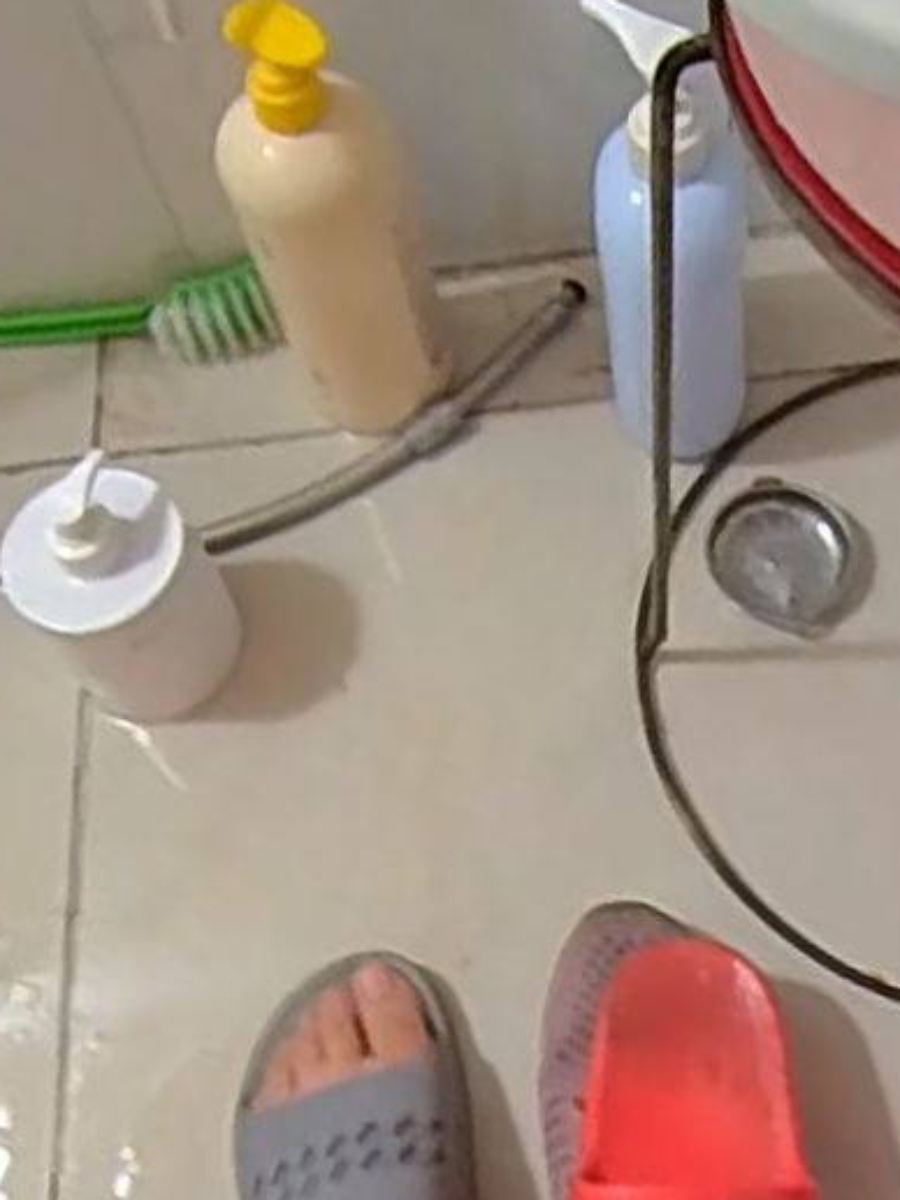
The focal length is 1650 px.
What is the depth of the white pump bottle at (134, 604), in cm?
78.2
